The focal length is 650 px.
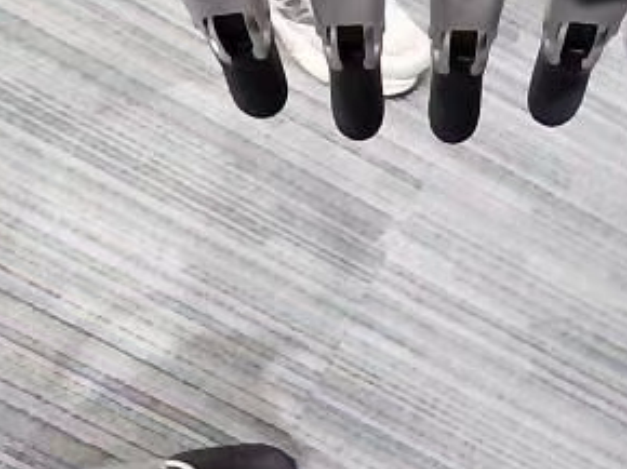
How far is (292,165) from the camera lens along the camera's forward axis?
2.190 ft

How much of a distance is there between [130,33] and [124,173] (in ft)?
0.506

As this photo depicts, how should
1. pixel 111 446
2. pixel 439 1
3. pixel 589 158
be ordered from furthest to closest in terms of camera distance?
pixel 589 158 → pixel 111 446 → pixel 439 1

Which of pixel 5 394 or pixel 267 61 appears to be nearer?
pixel 267 61

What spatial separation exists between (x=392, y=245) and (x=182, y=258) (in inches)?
7.64

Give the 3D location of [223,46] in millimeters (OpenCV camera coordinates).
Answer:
(-18, -40, 151)

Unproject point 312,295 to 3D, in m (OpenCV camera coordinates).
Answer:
(0.000, 0.057, 0.619)

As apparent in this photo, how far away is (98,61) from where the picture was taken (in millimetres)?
700

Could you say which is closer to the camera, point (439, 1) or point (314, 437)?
point (439, 1)

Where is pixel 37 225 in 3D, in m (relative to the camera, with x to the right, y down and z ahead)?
(-0.237, -0.005, 0.635)

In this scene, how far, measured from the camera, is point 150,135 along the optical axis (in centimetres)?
67.3

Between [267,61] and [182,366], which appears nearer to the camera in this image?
[267,61]

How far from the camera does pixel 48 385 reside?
58.3 centimetres

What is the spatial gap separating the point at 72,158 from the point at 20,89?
0.086 m

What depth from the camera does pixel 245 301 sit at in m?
0.615

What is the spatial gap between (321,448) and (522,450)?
0.604ft

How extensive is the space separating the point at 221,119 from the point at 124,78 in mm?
99

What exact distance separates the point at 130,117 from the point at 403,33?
0.962 ft

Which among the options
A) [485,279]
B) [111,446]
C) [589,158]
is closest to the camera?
[111,446]

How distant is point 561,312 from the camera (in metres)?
0.622

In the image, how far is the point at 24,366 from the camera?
0.587 m

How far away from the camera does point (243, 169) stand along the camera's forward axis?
26.15 inches

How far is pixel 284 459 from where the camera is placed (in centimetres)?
53.6
